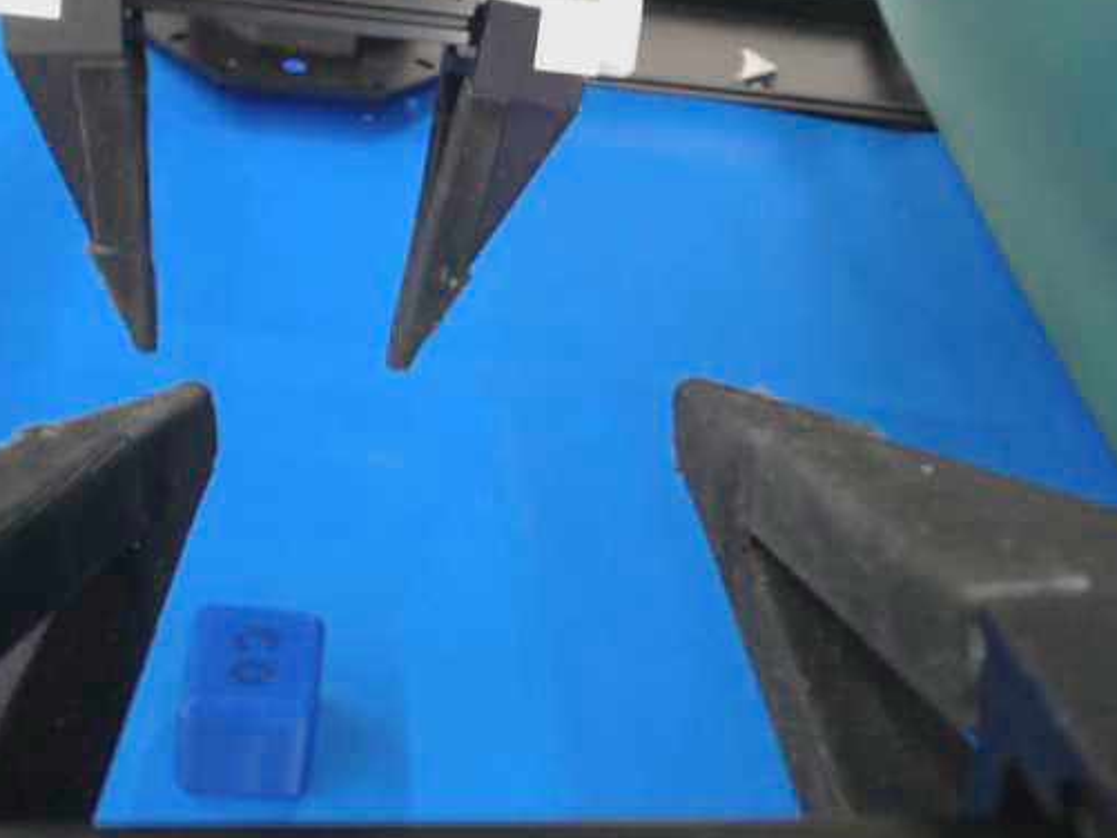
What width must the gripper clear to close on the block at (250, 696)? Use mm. Somewhere near 36 millimetres.
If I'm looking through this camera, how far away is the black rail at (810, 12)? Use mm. Looks like 944 millimetres.
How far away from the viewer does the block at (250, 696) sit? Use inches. The block at (250, 696) sits about 15.5 inches away.
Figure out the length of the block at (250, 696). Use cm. Probably 5.3 centimetres.
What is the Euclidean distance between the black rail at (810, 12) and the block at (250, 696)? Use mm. 693 millimetres or so.
